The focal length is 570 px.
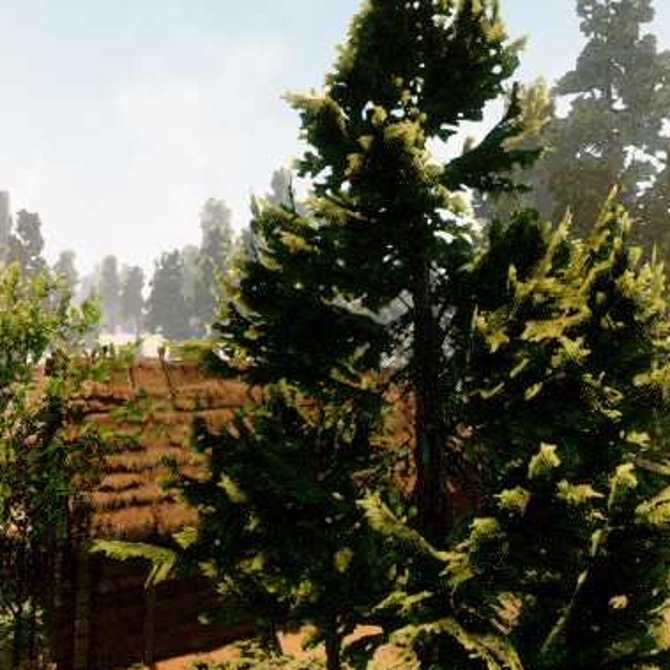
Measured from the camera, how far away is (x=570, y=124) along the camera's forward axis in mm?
74345

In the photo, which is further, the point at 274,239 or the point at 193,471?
the point at 193,471

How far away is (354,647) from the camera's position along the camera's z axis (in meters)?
6.97

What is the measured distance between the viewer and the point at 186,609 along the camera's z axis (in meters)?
15.6

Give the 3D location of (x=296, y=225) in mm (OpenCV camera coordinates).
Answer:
(-426, -1174, 5853)

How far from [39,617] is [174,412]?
724cm

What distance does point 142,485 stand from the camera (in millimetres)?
15453

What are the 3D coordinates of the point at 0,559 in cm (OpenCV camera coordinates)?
(-1146, 758, 1913)

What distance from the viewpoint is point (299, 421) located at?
1189cm

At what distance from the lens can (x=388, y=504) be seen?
10809 mm

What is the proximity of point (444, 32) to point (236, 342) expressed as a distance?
399 cm

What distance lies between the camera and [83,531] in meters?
13.9

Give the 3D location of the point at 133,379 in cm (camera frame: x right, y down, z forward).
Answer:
(-712, 147, 1953)

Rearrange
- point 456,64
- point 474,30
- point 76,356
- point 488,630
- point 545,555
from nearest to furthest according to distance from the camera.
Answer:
point 488,630, point 545,555, point 474,30, point 456,64, point 76,356

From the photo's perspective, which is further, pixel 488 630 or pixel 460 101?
pixel 460 101

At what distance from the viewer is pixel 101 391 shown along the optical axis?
17.1 meters

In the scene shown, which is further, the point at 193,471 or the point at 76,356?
the point at 193,471

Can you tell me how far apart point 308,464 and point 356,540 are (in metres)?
7.12

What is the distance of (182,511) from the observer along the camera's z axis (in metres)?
15.4

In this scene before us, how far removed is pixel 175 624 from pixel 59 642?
290 centimetres

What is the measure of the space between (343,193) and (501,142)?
6.94 feet

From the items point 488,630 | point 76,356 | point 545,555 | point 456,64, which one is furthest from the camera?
point 76,356

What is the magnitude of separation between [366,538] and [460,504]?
23961mm
